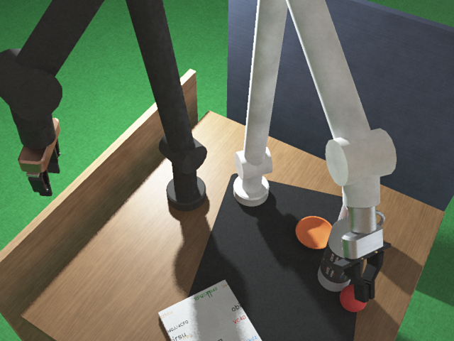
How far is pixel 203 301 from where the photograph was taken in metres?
1.127

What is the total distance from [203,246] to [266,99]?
417mm

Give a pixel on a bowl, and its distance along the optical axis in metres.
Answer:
(313, 231), 1.262 metres

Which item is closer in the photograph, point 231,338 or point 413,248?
point 231,338

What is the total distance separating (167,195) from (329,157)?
24.96 inches

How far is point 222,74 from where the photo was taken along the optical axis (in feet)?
8.548

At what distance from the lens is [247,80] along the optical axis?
156.5cm

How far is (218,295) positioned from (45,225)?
1.407 feet

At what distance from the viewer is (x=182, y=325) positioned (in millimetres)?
1090

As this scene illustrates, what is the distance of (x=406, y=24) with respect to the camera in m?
1.166

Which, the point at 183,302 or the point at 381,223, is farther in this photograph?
the point at 381,223

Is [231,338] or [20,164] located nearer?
[20,164]

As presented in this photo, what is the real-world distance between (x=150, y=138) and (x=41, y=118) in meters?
0.637

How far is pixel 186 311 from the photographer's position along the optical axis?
1112 mm

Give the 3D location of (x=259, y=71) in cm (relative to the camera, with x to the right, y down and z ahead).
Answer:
(6.3, -19.3, 97.6)

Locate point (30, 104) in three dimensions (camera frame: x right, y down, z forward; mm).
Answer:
(-296, -99, 753)

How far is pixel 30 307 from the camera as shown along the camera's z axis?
3.704 feet

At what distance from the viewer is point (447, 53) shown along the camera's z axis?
3.807 feet
